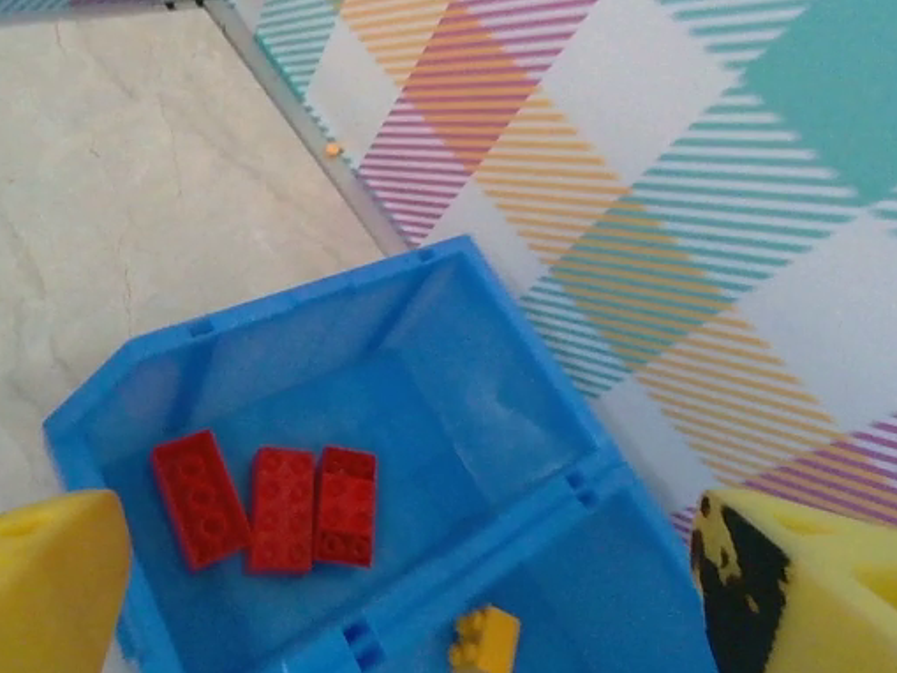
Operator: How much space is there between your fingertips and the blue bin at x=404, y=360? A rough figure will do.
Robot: about 38 cm
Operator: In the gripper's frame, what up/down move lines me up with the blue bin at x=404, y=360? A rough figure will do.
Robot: down 19 cm
